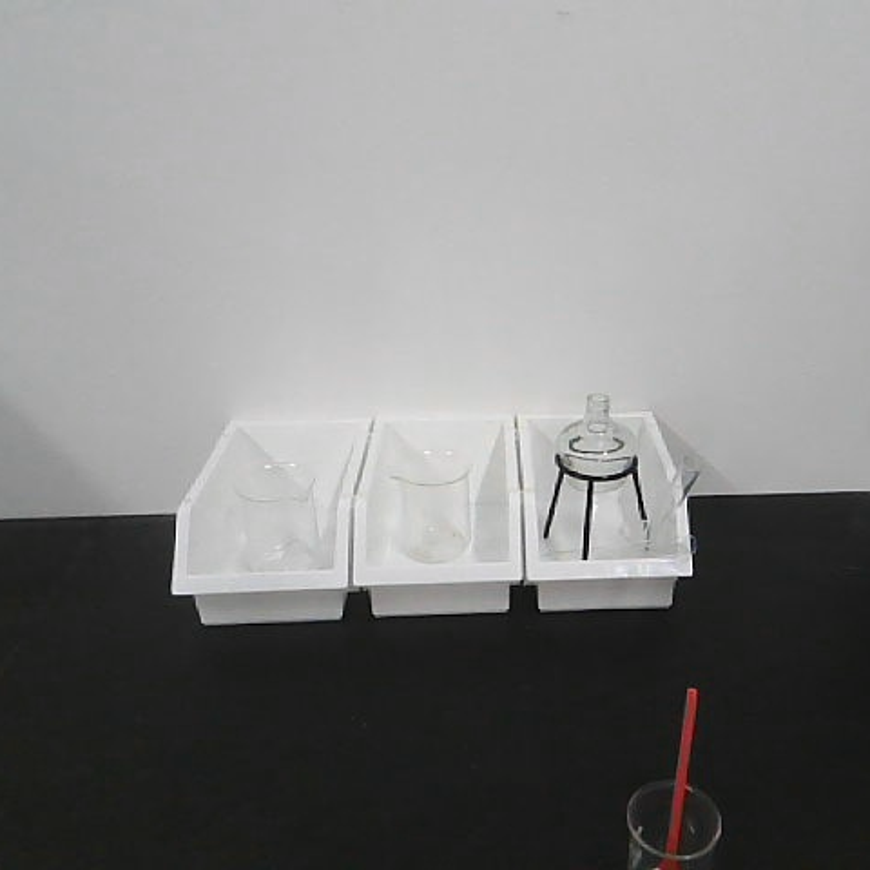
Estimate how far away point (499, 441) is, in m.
0.996
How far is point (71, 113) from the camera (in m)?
0.850
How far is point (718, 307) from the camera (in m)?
0.960
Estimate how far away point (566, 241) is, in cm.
92.2
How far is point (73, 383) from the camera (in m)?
0.958
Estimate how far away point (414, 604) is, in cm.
84.0
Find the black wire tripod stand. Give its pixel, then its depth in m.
(591, 477), 0.865 m
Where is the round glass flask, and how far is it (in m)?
(597, 455), 0.893 m
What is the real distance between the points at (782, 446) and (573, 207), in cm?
36.9
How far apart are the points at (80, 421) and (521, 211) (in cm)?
53.4
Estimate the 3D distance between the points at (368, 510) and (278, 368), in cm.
23.1
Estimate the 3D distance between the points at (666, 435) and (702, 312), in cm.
14.7
